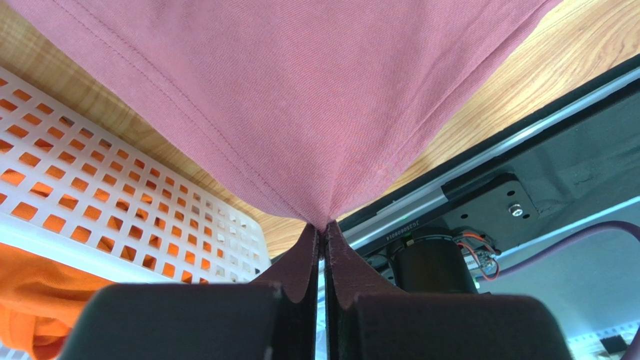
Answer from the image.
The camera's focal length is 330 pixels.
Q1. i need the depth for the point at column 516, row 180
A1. 254 millimetres

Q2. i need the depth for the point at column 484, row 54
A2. 173 millimetres

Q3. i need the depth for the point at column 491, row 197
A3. 266 millimetres

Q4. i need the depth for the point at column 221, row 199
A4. 255 millimetres

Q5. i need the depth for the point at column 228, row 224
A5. 232 millimetres

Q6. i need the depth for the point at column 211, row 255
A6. 196 millimetres

